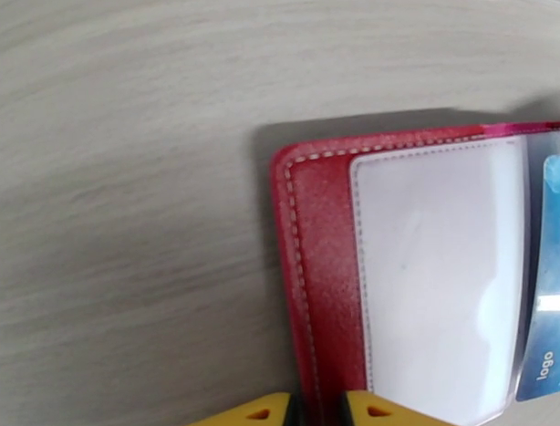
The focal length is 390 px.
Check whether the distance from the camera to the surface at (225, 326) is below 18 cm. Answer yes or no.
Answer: yes
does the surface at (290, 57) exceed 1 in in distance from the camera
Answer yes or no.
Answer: yes
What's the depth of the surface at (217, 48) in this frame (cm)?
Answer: 7.6 cm from the camera.
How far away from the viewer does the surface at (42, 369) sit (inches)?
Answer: Looks like 2.7 in.
